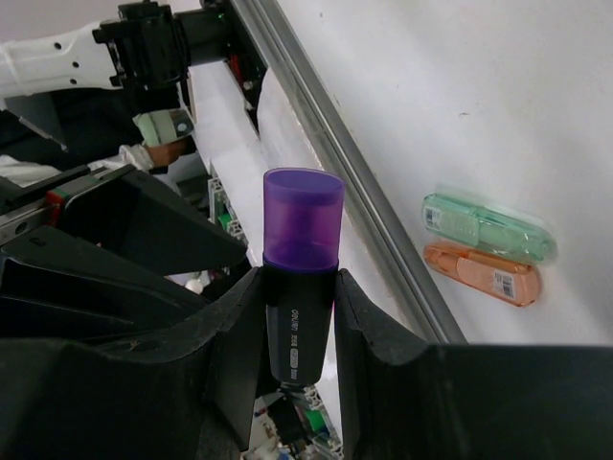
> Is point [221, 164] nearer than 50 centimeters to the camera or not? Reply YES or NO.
NO
